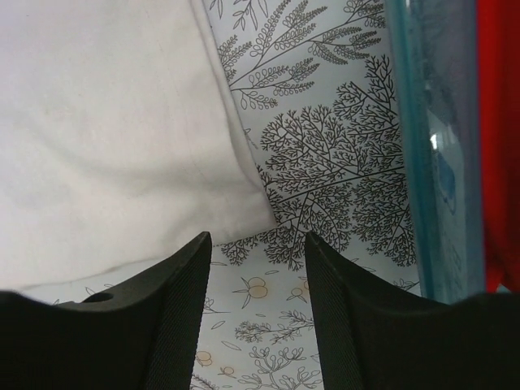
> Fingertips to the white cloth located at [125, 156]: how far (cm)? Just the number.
7.8
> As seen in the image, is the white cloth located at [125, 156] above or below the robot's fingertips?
above
